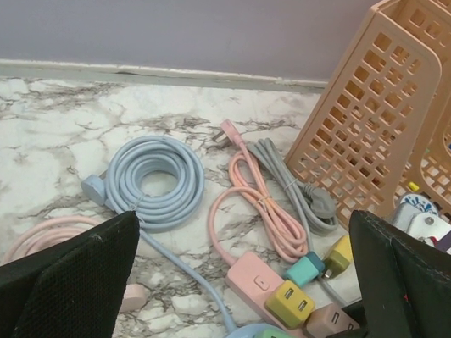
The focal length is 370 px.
Fingertips to the pink power strip at pixel (254, 280), what's the distance? I need it in cm. Digits only.
Answer: 29.0
